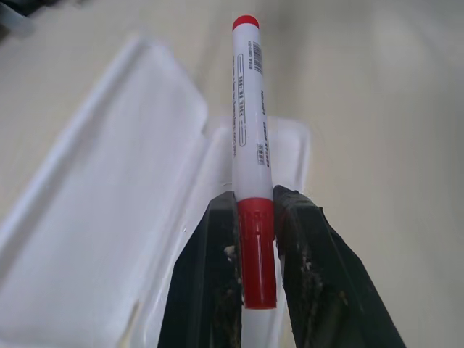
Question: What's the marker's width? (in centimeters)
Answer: 1.4 centimeters

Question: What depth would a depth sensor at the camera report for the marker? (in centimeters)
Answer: 9.9 centimeters

